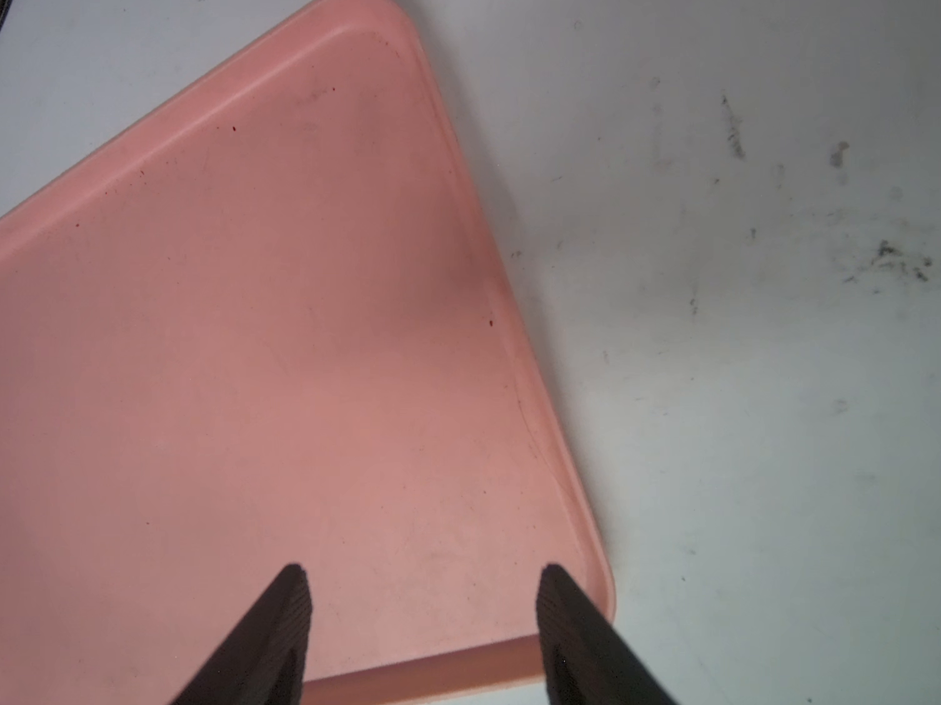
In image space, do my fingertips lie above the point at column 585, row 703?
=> yes
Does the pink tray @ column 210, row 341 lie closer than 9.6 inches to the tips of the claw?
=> yes
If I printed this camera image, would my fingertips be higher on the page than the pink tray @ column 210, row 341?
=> no
